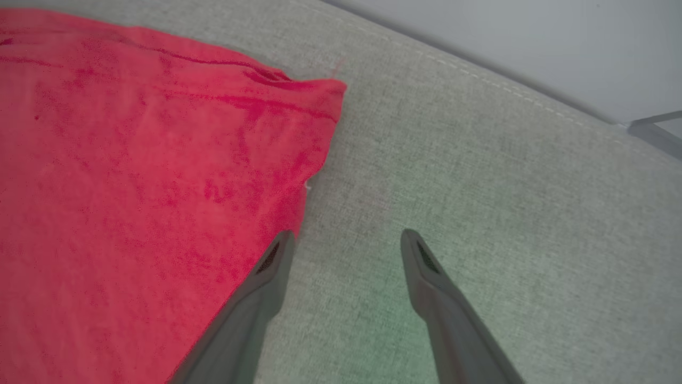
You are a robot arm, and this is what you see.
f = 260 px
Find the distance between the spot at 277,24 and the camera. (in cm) Approximately 15.1cm.
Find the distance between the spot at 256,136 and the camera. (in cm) Approximately 13.7cm.
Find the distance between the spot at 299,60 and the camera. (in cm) Approximately 14.8cm.
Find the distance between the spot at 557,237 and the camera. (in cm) Approximately 14.1cm.
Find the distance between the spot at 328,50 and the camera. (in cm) Approximately 15.0cm.
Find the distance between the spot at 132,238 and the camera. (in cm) Approximately 12.9cm.
